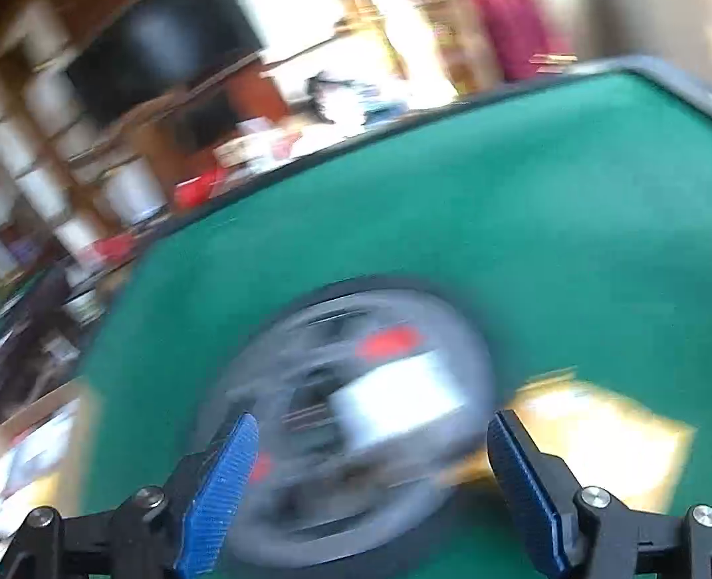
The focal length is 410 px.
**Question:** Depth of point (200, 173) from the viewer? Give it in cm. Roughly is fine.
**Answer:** 238

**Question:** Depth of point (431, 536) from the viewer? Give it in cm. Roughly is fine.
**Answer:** 15

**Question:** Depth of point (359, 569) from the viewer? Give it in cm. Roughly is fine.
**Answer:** 15

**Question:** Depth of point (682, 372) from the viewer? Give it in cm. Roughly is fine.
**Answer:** 15

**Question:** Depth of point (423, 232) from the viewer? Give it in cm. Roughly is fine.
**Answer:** 32

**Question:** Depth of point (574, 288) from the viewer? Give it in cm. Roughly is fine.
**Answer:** 21

